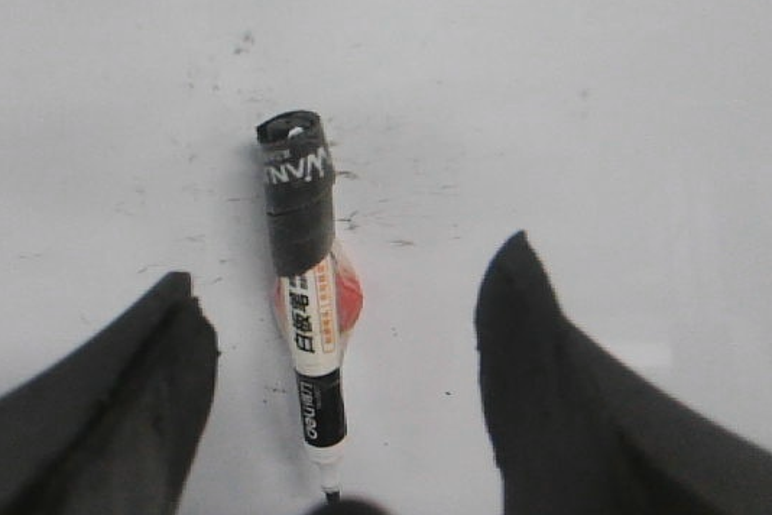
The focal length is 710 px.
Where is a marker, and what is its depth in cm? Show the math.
Location: (302, 308)
Edge pixels: (291, 111), (339, 445)
Apparent span = √((339 - 291)² + (445 - 111)²) = 337 px
Physical span ≈ 11.0 cm
Distance = focal length · physical span / apparent span = 710 · 11.0 / 337 = 23.2 cm
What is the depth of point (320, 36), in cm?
21.2
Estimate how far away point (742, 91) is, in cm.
21.5
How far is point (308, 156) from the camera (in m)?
0.20
